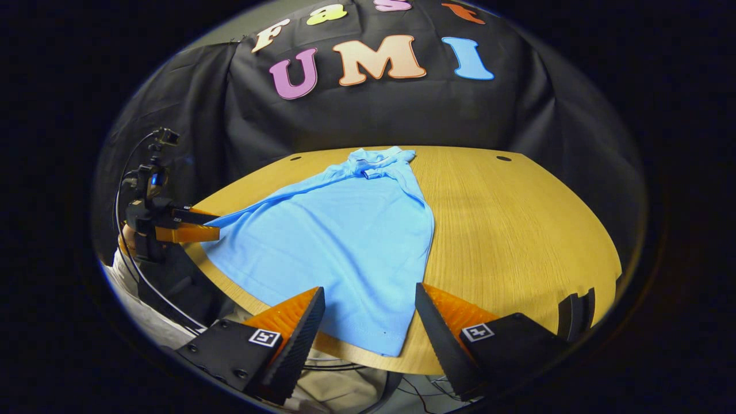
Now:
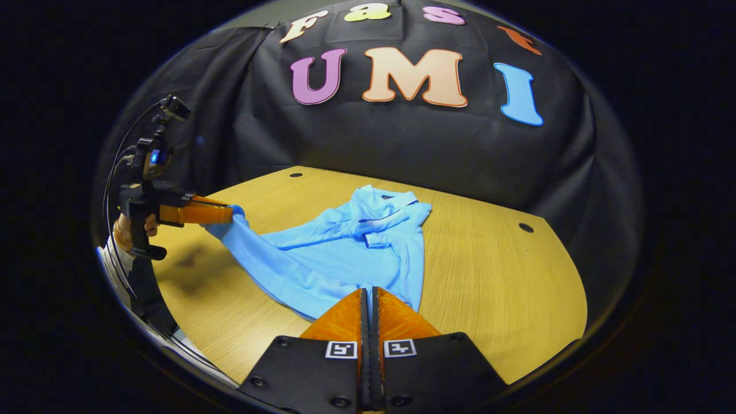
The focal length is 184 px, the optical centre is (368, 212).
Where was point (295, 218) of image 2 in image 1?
[306, 177]
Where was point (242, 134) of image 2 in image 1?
[237, 137]
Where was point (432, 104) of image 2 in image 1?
[397, 78]
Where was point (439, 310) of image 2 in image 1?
[435, 202]
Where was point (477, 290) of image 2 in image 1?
[464, 190]
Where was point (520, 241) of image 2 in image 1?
[498, 166]
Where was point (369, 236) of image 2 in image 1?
[367, 171]
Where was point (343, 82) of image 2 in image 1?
[320, 75]
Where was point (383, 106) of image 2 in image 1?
[358, 88]
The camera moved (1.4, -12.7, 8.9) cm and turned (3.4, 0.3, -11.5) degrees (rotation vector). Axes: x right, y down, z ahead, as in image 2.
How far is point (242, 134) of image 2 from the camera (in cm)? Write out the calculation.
Match in image 1: (237, 137)
Lens distortion: too large to triangulate
Depth by eye ≈ 77.5 cm
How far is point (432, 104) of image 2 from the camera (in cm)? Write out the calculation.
Match in image 1: (397, 78)
Lens distortion: too large to triangulate
Depth by eye ≈ 48.0 cm
